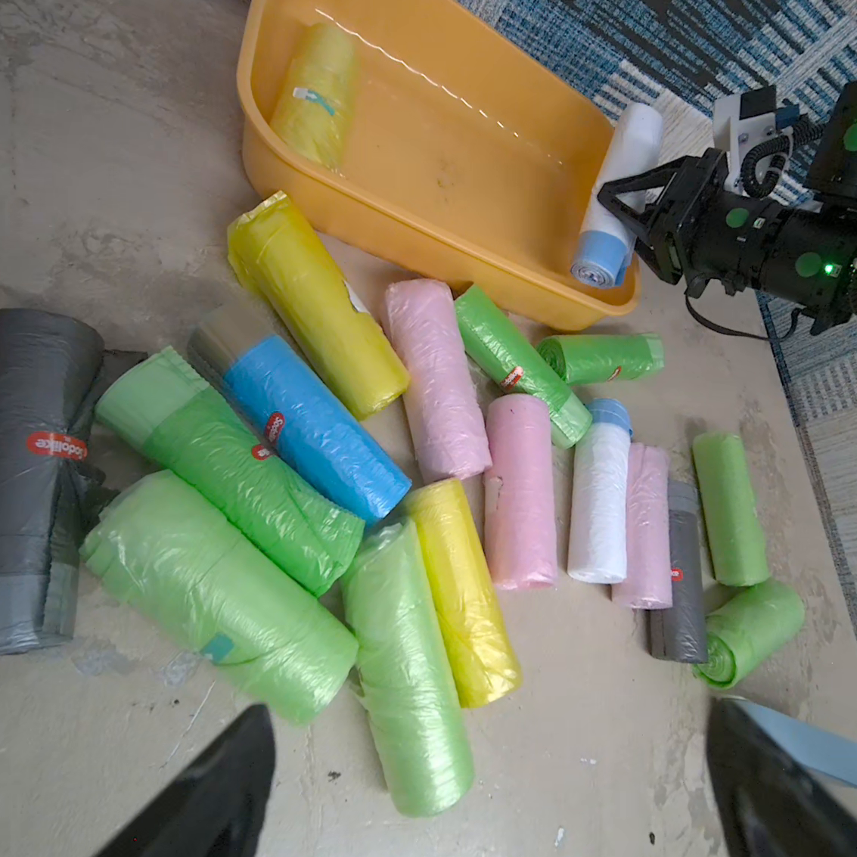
**Question:** So in this shot, is the yellow roll at (470, 616) right or left of the green roll at (167, 553)?
**Answer:** right

**Question:** Moving the orange storage box at (475, 143) toward the green roll at (167, 553): is that a move to the left or to the right in this view?
**Answer:** left

**Question:** The green roll at (167, 553) is staying where it is; to get the orange storage box at (475, 143) there, must it go farther from the camera or closer to it?
**Answer:** closer

**Question:** To get to the yellow roll at (470, 616), which way along the depth axis does the orange storage box at (475, 143) move, closer to the camera or farther from it?
**Answer:** closer

